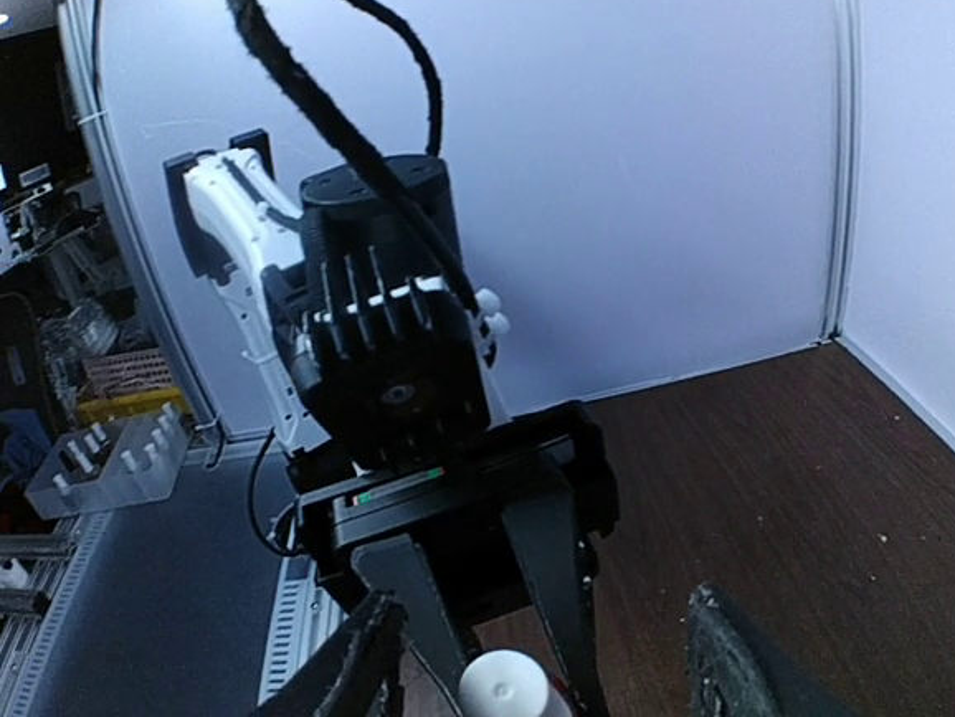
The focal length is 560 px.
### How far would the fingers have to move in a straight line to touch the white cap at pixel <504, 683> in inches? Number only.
0.7

